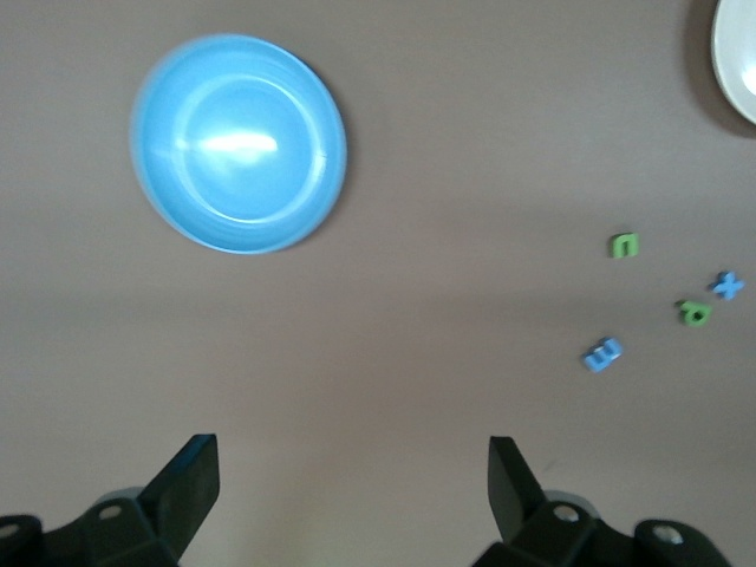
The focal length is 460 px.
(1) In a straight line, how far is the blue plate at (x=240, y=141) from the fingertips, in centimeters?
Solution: 37.6 cm from the fingertips.
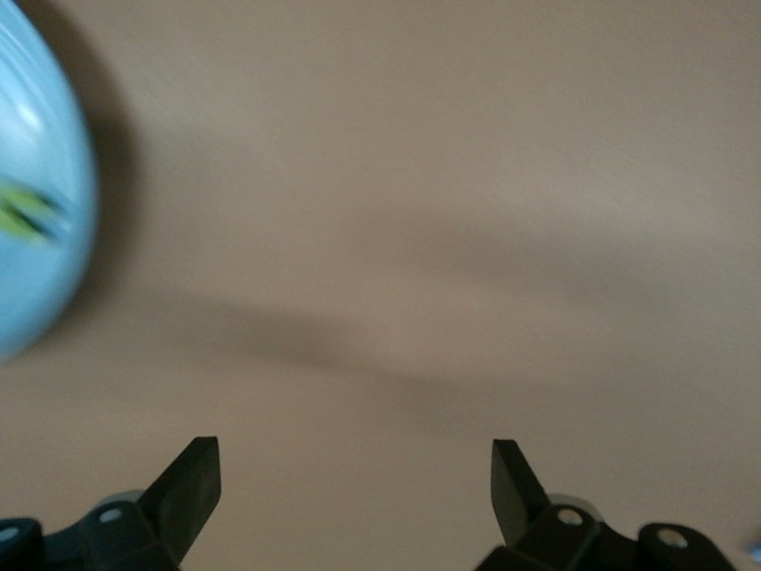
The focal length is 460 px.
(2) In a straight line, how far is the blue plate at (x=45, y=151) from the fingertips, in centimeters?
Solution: 20.2 cm from the fingertips.
